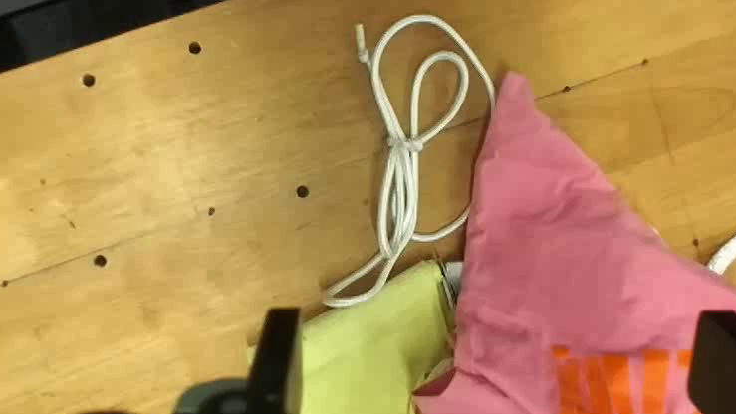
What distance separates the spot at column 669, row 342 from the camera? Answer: Its depth is about 49.6 cm.
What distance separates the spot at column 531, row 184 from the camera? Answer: Its depth is about 54.9 cm.
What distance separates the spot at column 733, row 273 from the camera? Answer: Its depth is about 60.5 cm.
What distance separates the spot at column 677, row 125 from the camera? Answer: Its depth is about 58.9 cm.
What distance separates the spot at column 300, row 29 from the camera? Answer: Its depth is about 54.9 cm.
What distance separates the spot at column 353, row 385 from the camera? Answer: Its depth is about 56.2 cm.
